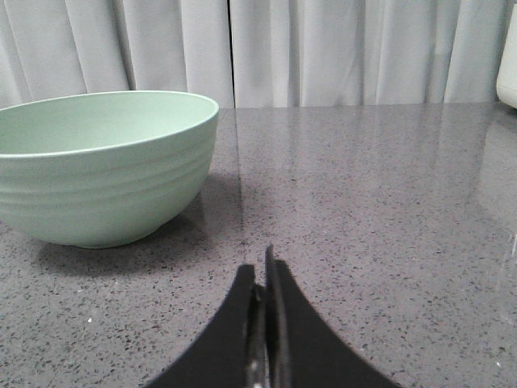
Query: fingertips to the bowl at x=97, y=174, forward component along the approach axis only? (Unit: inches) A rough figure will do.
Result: 5 in
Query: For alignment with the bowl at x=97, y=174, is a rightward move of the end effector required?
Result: no
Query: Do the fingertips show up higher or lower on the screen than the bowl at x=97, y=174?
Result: lower
